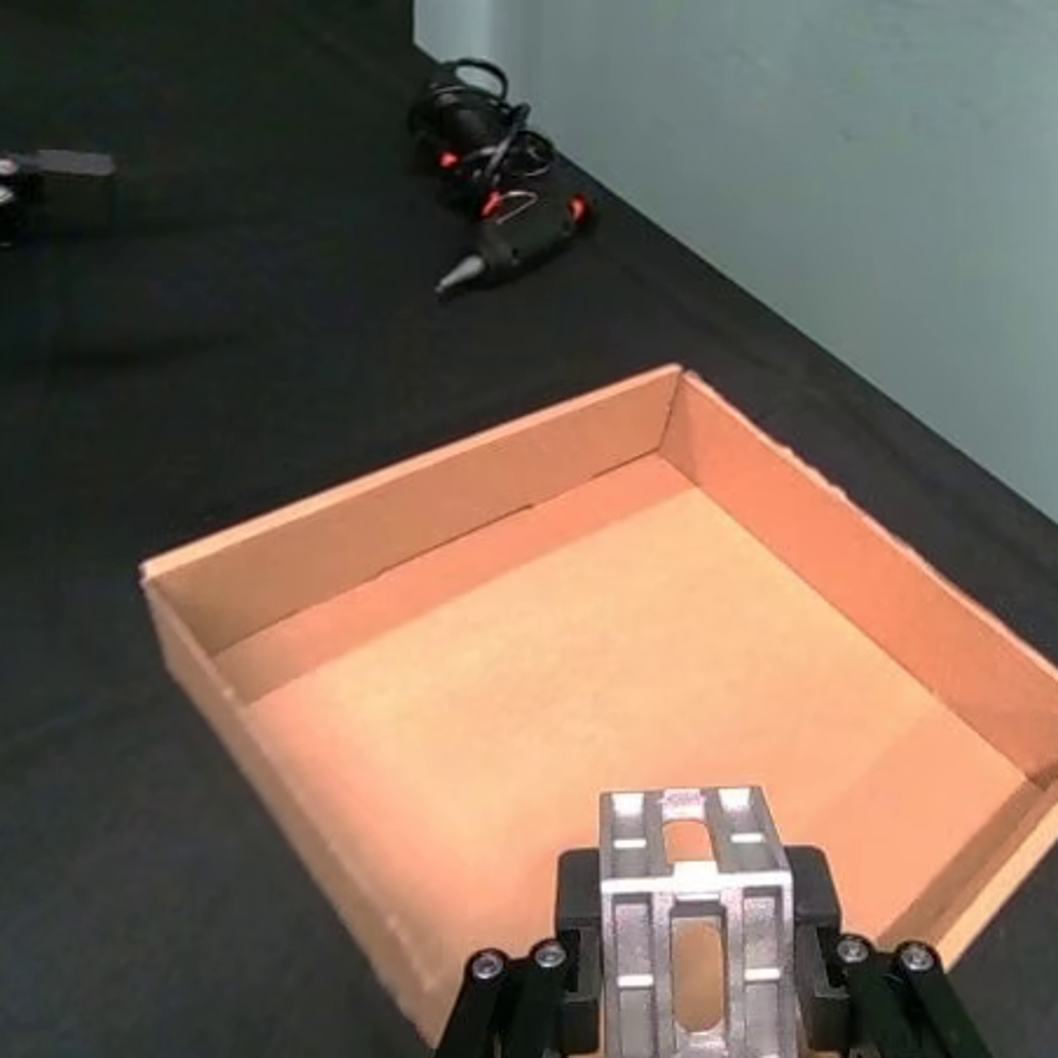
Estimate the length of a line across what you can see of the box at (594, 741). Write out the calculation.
Actual size ≈ 21.1 cm
Endpoints: (299, 851), (973, 601)
Apparent size = √((973 - 299)² + (851 - 601)²) = 719 px
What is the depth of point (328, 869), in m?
0.220
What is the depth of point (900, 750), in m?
0.297
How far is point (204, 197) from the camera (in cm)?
43.0
